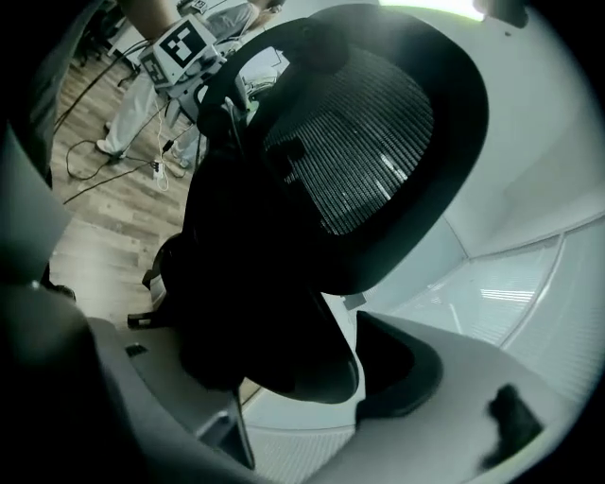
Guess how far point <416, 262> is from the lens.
Approximately 1.37 m
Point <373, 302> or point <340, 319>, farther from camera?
Point <373, 302>
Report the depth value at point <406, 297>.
Approximately 1.32 m
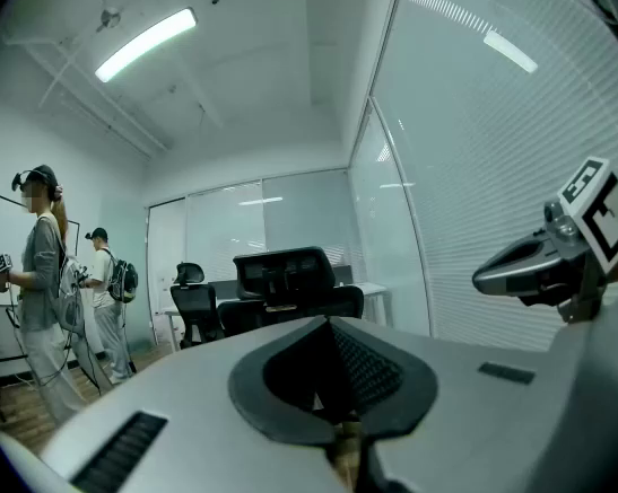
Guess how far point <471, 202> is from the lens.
Approximately 0.51 m
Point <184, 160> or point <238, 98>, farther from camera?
Point <184, 160>
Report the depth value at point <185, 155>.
Approximately 2.47 m
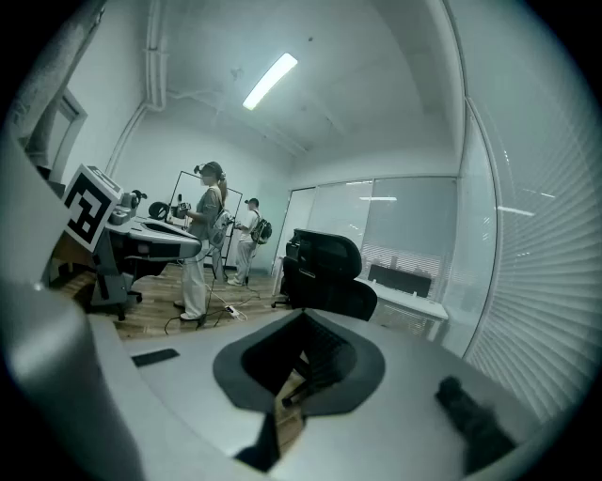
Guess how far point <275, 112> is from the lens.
Approximately 2.40 m
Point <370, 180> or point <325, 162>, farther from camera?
Point <325, 162>
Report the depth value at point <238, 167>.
Approximately 2.87 m
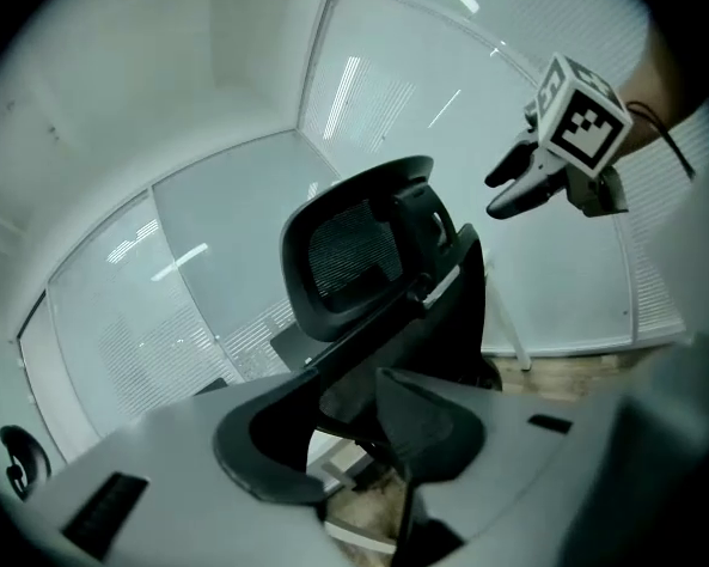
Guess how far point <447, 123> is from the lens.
Approximately 0.58 m
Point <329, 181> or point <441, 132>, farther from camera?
Point <329, 181>
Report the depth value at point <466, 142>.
Approximately 0.58 m
